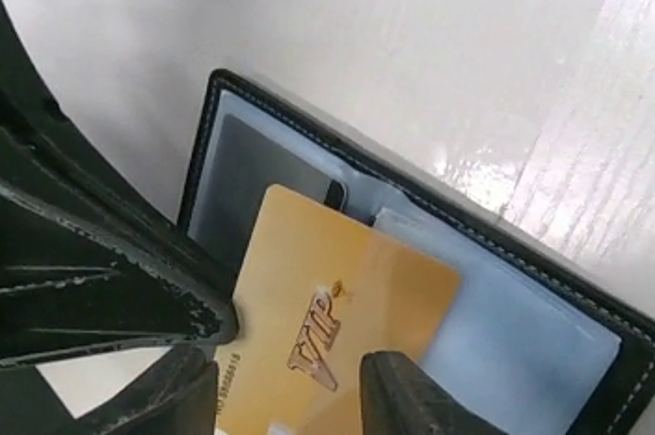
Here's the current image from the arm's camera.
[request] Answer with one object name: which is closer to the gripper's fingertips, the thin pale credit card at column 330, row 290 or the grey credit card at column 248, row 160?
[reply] the thin pale credit card
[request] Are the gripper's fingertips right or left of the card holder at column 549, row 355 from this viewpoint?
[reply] left
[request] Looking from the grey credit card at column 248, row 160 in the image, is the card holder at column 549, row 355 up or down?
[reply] down
